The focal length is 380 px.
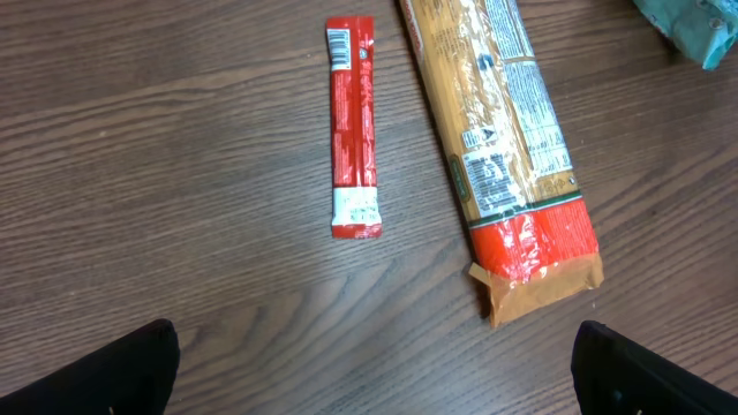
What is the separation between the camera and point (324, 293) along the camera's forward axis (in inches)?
9.77

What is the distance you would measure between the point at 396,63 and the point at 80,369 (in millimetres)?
258

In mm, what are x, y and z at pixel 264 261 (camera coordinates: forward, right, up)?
(245, -69, -34)

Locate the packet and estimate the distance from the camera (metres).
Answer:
(692,28), 0.282 metres

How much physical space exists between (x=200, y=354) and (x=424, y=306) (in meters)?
0.148

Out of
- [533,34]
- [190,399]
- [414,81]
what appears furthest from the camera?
[533,34]

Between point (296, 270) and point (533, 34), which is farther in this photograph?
point (533, 34)

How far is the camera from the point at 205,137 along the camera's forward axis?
24.8 cm

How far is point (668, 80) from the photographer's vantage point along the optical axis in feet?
1.021

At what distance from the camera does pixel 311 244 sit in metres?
0.250

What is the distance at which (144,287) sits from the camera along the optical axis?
0.232 meters

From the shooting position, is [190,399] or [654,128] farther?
[654,128]

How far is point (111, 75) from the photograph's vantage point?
24.3cm

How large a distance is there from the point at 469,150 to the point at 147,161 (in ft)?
0.692

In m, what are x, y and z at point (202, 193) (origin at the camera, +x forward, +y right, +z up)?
(0.243, -0.109, 0.010)

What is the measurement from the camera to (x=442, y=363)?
10.03 inches

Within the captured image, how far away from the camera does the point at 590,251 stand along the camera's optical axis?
0.818 ft

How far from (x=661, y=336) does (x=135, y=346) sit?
34.7cm
